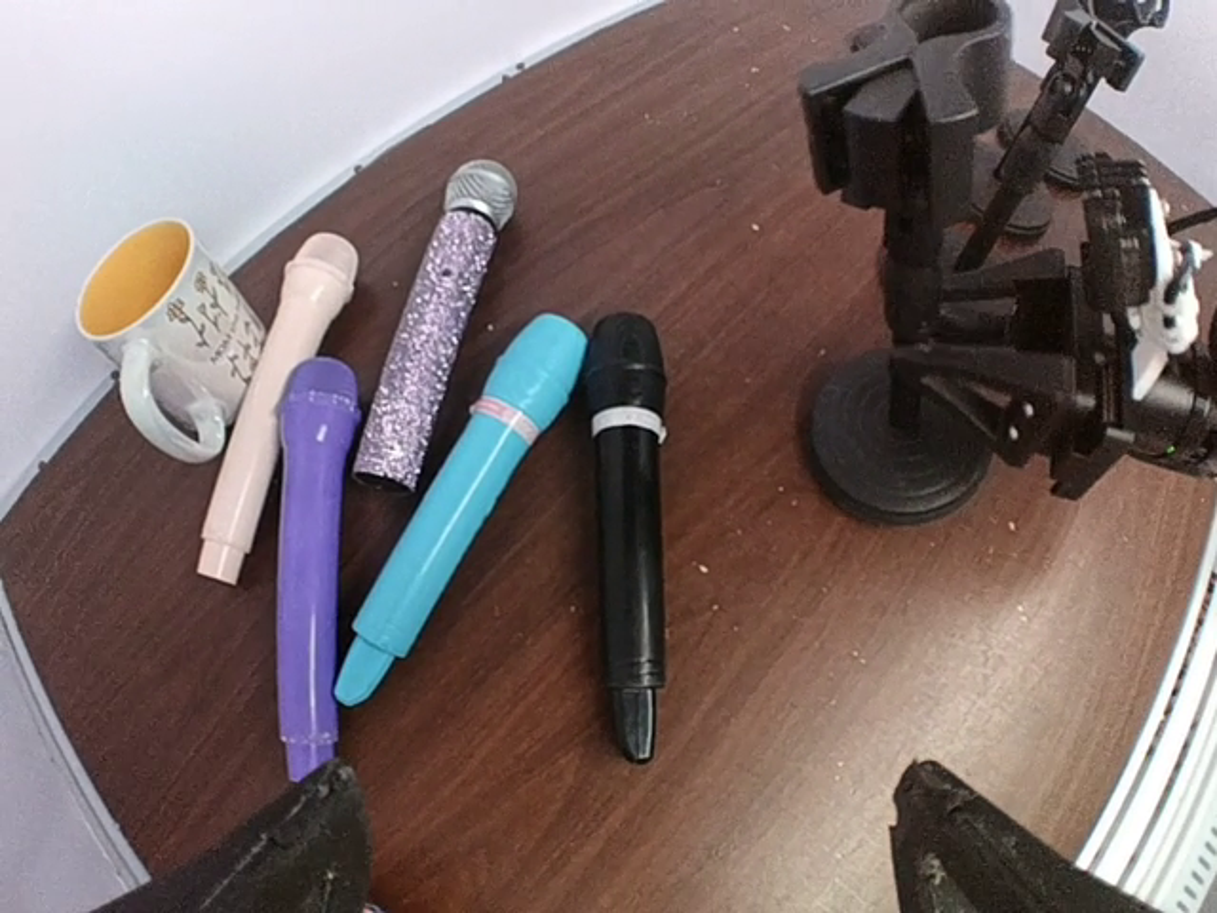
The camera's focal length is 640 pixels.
From this vantage point, how far off is the mug? No need to be exact.

about 26 cm

Measure the straight-line distance from the black microphone near <622, 371> to the teal microphone near <535, 375>. No need to be exact.

about 5 cm

Determine the physical width of the teal microphone near <535, 375>. No need to be exact.

about 3 cm

Tell me which of the purple microphone near <480, 200> and the black microphone near <622, 371> sits nearer to the lens.

the black microphone

Camera distance of the teal microphone near <535, 375>? No need to be exact.

about 33 cm

